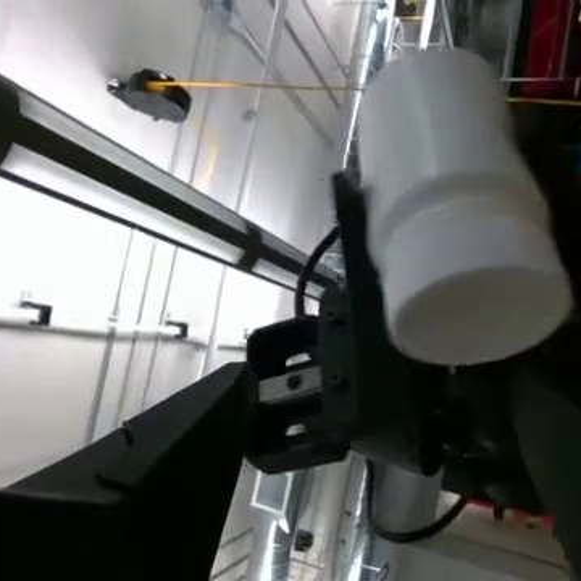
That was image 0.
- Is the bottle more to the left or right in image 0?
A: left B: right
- B
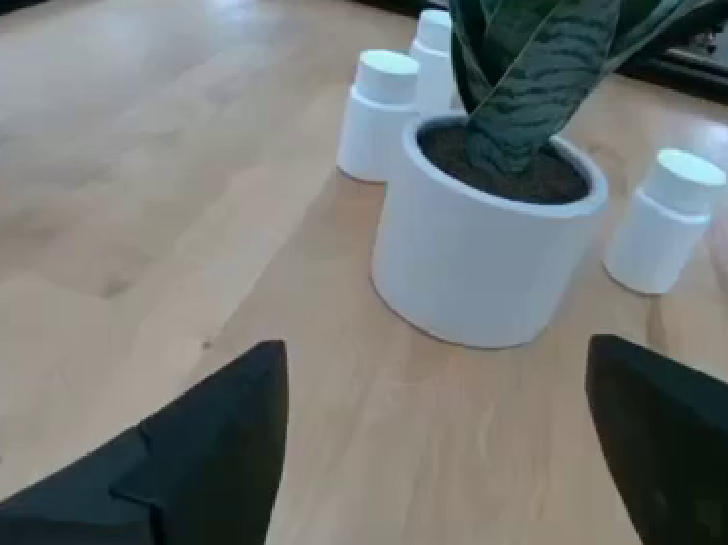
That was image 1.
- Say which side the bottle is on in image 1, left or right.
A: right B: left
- A
